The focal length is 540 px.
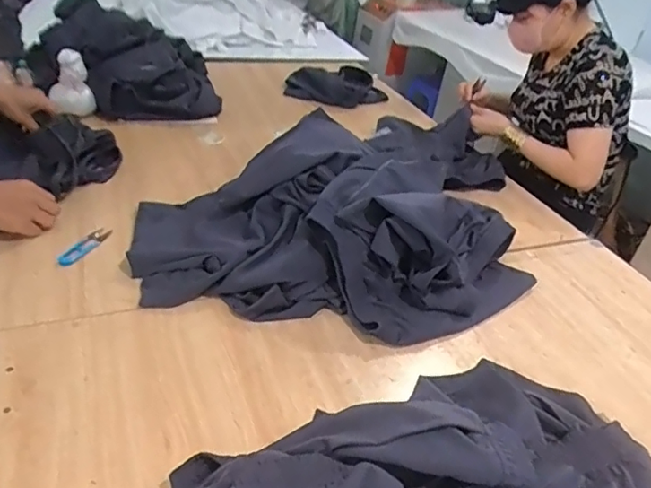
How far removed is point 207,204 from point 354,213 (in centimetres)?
30.1

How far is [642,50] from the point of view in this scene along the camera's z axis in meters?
2.295

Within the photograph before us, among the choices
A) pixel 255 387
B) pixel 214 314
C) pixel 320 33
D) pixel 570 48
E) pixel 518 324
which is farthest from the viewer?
pixel 320 33

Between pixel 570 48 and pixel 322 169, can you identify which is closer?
pixel 322 169

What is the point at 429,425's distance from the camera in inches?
19.33

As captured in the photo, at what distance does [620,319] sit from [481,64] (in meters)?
1.439

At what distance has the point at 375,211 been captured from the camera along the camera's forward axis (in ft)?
2.701

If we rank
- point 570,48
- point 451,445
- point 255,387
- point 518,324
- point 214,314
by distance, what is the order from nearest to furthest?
point 451,445 → point 255,387 → point 214,314 → point 518,324 → point 570,48

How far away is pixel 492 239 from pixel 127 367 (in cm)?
65.3

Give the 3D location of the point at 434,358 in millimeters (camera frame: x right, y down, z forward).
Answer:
(166, 175, 818)

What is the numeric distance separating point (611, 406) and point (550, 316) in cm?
18.9

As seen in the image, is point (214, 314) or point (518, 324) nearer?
point (214, 314)

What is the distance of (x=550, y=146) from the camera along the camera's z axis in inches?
49.85

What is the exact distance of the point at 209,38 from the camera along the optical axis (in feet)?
5.879

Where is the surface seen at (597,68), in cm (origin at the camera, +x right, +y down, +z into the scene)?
(58.3, -37.6, 114.9)

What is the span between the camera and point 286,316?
0.840 meters

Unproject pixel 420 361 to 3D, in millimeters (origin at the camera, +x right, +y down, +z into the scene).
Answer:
(143, 178, 807)

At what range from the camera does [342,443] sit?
492mm

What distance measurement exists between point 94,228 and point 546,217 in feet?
3.052

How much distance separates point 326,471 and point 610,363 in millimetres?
602

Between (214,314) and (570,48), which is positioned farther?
(570,48)

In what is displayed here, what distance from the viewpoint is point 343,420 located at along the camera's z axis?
20.77 inches

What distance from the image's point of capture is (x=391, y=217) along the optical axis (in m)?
0.829
